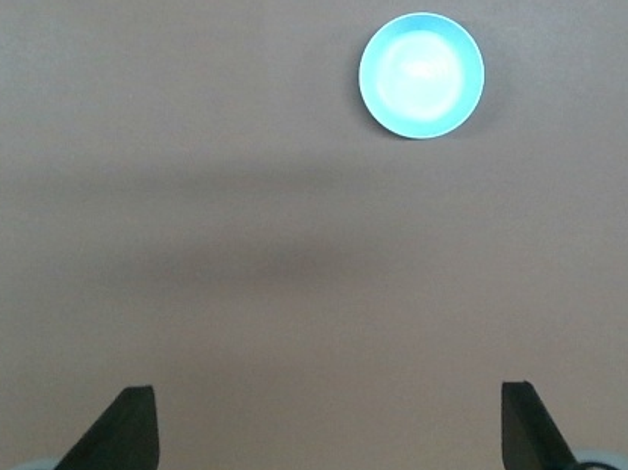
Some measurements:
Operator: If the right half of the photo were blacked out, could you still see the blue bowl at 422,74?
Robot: No
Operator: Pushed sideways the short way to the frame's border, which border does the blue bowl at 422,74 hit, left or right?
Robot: Right
